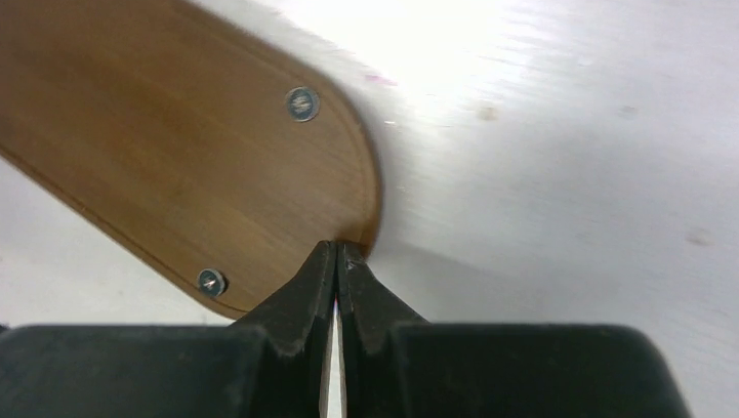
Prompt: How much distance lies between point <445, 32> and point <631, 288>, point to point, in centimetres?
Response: 10.9 centimetres

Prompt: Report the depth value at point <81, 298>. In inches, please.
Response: 9.0 inches

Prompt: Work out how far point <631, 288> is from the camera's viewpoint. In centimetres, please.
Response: 15.7 centimetres

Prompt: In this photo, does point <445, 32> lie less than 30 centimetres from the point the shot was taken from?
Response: Yes

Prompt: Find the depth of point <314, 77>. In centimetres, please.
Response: 16.6 centimetres

